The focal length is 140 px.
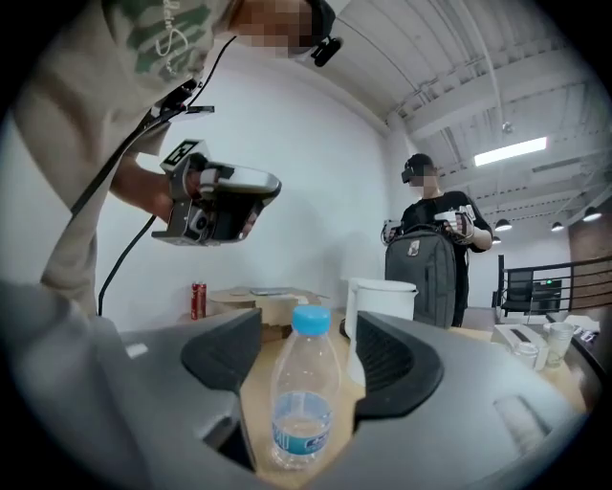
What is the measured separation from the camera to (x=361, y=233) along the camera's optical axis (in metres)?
0.987

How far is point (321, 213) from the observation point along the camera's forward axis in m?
0.824

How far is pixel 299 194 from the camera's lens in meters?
0.759

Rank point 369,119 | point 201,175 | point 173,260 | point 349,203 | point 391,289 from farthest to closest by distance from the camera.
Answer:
point 369,119
point 349,203
point 173,260
point 391,289
point 201,175

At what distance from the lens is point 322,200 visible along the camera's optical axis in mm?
834

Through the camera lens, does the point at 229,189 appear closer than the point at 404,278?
Yes

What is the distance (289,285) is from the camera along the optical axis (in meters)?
0.709

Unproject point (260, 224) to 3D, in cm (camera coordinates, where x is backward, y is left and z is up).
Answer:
(-65.1, 22.2, 8.6)

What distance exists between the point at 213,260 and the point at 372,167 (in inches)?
52.85

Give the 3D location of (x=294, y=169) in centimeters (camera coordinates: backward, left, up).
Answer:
(-75.0, 7.8, 40.4)

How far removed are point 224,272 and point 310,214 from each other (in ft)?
1.692

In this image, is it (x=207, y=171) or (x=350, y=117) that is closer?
(x=207, y=171)

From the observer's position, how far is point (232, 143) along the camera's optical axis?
1.932ft

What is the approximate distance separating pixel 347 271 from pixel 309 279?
11.15 inches

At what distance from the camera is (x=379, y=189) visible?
1140 mm

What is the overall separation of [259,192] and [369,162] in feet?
4.194

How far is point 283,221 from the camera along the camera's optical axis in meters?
0.708

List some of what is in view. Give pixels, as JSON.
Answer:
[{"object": "bottle", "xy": [300, 403]}]
